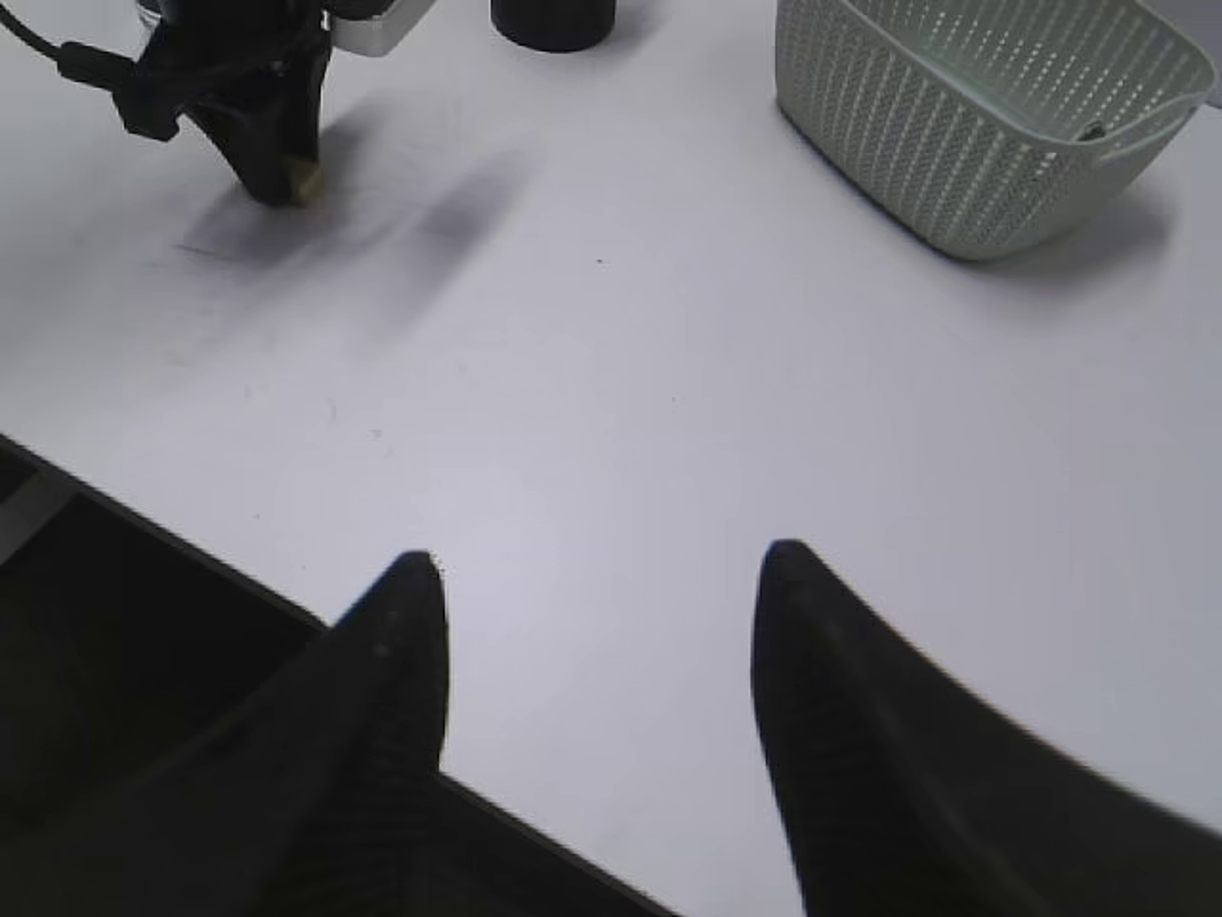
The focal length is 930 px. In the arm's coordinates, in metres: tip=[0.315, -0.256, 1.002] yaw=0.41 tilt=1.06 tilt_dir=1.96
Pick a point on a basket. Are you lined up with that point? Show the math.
Basket: pixel (990, 119)
Going straight down, the gripper lands at: (567, 915)
Offset right in the picture ≈ 0.184 m
Offset up in the picture ≈ 0.303 m
Picture right, in the arm's axes = (cos(yaw), sin(yaw)) = (cos(0.41), sin(0.41)) = (0.917, 0.399)
Picture up, in the arm's axes = (-sin(yaw), cos(yaw)) = (-0.399, 0.917)
Move = offset right × picture right + offset up × picture up = 0.184 × (0.917, 0.399) + 0.303 × (-0.399, 0.917) = (0.048, 0.351) m
Target = tip + move = (0.315, -0.256) + (0.048, 0.351) = (0.363, 0.095) m
Length of the move = √(0.048² + 0.351²) = 0.354 m
Lined up (within 0.02 m)? 0.354 ≥ 0.02, so no
